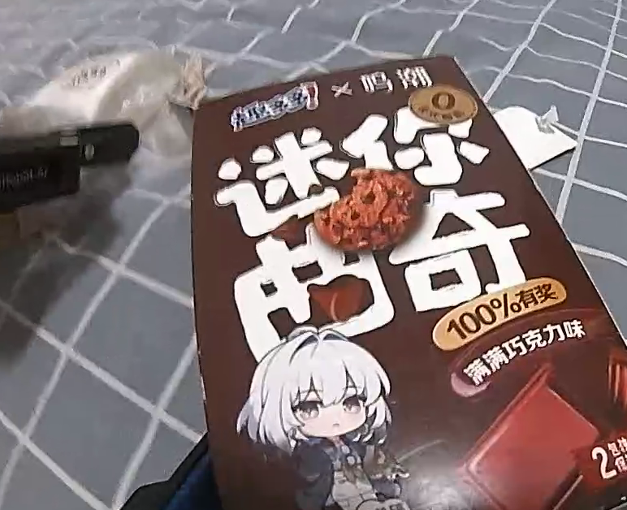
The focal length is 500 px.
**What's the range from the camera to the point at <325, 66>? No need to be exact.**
about 262 mm

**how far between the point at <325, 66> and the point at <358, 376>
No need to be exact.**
about 207 mm

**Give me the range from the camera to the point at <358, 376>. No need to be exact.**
about 98 mm

